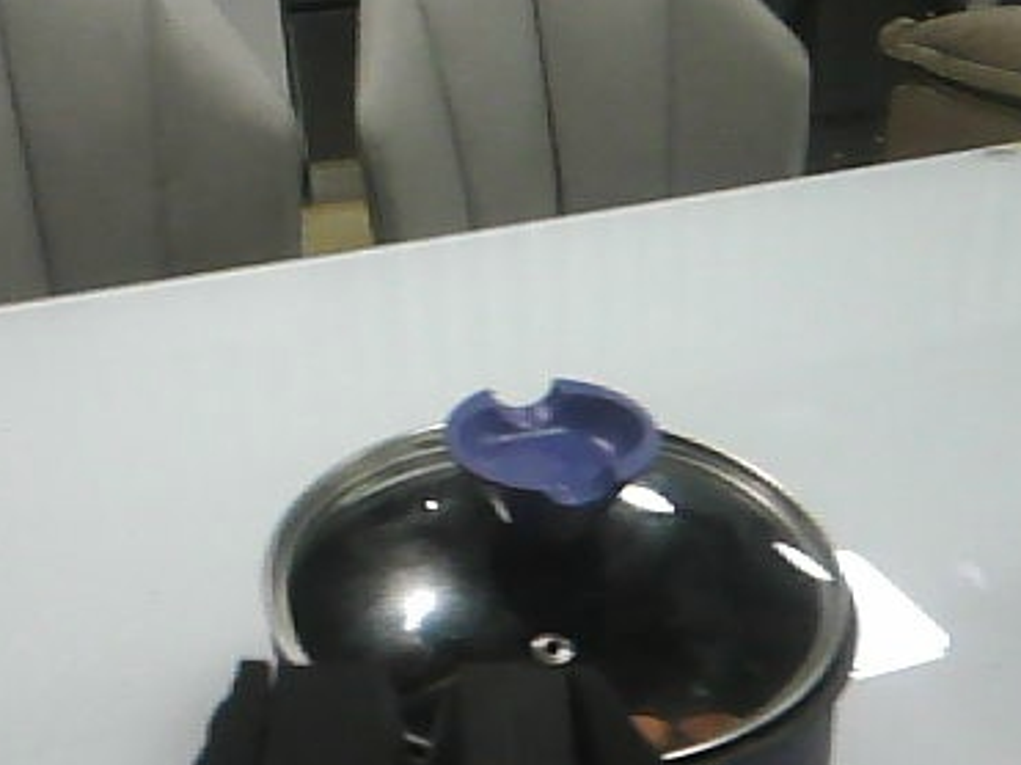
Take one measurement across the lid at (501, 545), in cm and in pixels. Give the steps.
Physical span ≈ 17.2 cm
Endpoints: (293, 508), (850, 609)
Span in pixels = √((850 - 293)² + (609 - 508)²) = 566 px
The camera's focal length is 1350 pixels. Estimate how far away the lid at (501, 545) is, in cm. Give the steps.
Depth = focal length × physical span / span in pixels = 1350 × 17.2 / 566 = 41.0 cm
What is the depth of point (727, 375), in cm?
72.9
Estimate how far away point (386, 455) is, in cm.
45.5
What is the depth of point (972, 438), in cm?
65.0
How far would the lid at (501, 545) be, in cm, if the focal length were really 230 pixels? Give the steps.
Depth = focal length × physical span / span in pixels = 230 × 17.2 / 566 = 7.0 cm
